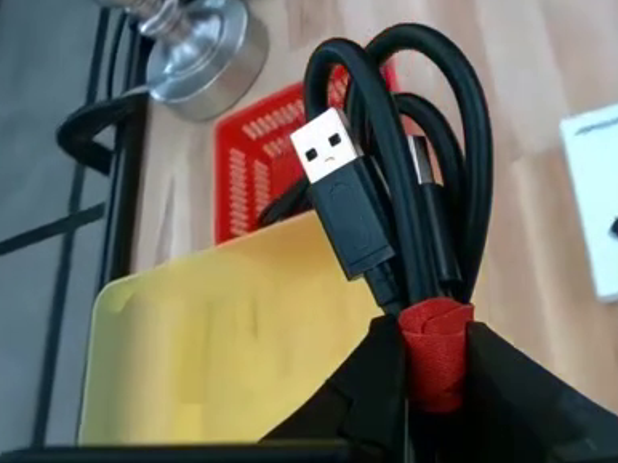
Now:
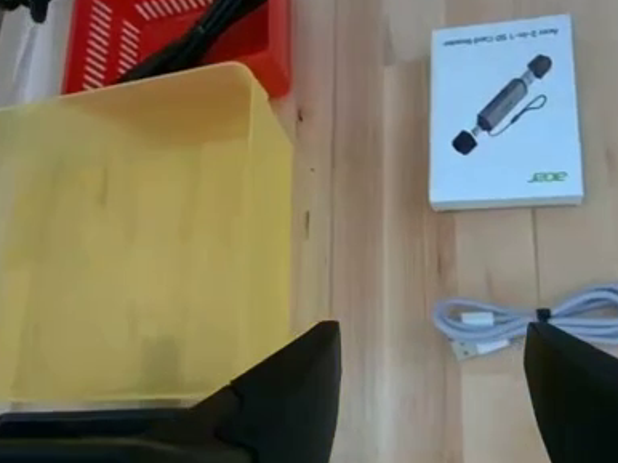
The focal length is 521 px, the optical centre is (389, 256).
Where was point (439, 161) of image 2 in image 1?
[599, 251]
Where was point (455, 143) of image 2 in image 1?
[613, 231]
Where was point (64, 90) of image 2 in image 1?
[216, 236]
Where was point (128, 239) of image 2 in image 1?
[286, 367]
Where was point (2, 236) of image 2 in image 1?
[168, 377]
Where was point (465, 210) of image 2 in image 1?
out of view
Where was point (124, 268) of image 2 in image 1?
[285, 397]
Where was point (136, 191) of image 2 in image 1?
[287, 319]
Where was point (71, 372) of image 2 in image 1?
out of view
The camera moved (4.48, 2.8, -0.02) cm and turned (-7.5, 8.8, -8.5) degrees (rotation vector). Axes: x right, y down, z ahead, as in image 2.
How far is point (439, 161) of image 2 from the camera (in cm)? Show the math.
Same point in image 1: (599, 251)
Lens distortion: small
With the camera's turn undone = (599, 251) rotated by (7.5, -8.8, 8.5) degrees = (515, 209)
Shift in x = 515 - 439 = 76 px
Pixels from centre = 515 - 389 = 126 px
Depth = (focal length * move right - pixels from centre * move ahead) / shift = (521 * 4.48 - 126 * (-0.02)) / 76 = (2334.08 - (-2.52)) / 76 = 2336.6 / 76 = 30.7 cm
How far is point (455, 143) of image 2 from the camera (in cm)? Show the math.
Same point in image 1: (613, 231)
Lens distortion: small
With the camera's turn undone = (613, 231) rotated by (7.5, -8.8, 8.5) degrees = (531, 192)
Shift in x = 531 - 455 = 76 px
Pixels from centre = 531 - 389 = 142 px
Depth = (focal length * move right - pixels from centre * move ahead) / shift = (521 * 4.48 - 142 * (-0.02)) / 76 = (2334.08 - (-2.84)) / 76 = 2336.92 / 76 = 30.7 cm
